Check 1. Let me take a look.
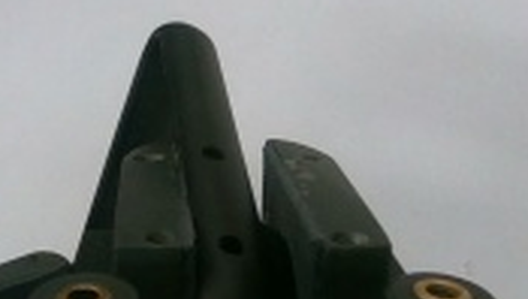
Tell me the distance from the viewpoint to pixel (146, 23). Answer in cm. About 33.9 centimetres.
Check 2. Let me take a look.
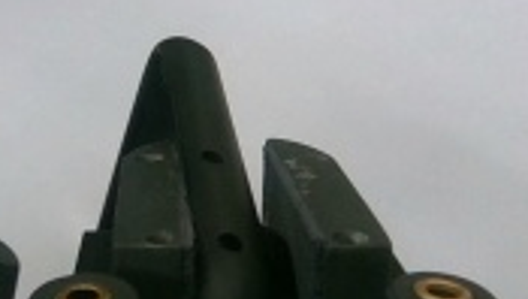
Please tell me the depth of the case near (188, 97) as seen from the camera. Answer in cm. Roughly 13.7 centimetres from the viewpoint.
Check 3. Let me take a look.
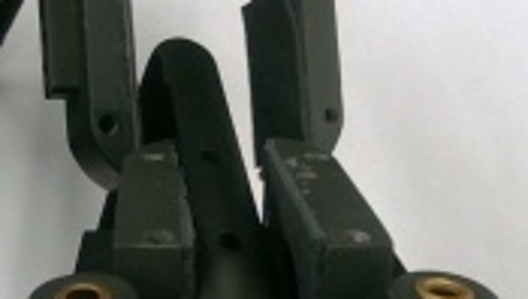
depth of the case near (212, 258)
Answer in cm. Estimated at 9.0 centimetres.
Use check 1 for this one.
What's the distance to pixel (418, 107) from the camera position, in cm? It's 23.7 centimetres away.
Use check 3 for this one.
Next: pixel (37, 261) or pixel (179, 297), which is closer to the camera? Pixel (179, 297) is closest.
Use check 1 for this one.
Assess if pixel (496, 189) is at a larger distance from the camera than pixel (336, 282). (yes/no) Yes.
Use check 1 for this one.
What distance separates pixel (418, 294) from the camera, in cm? I'd say 7.6 centimetres.
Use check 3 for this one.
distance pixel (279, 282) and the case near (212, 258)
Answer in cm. Approximately 1.0 centimetres.
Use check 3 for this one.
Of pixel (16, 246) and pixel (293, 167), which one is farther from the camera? Looks like pixel (16, 246).
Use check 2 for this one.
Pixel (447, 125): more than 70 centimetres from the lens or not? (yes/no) No.
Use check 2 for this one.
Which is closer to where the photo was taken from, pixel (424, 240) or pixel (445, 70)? Pixel (424, 240) is nearer the lens.
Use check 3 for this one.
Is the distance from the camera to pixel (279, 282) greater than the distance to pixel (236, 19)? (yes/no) No.
